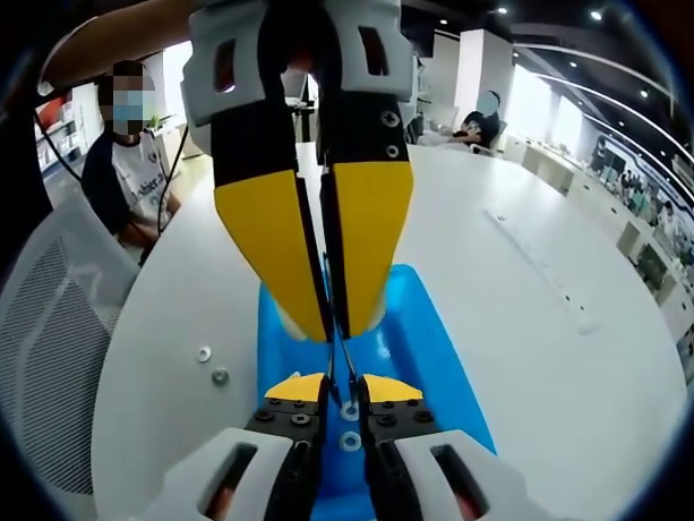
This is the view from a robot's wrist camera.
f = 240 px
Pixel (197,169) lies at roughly 270.6 cm from the camera.
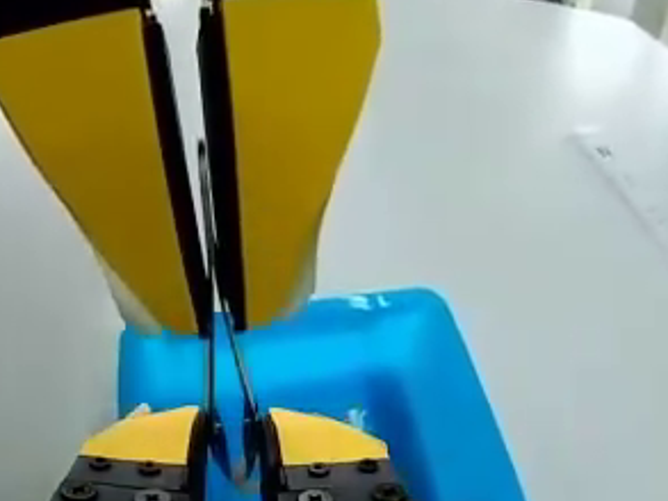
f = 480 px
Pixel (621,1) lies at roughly 232.4 cm from the camera.
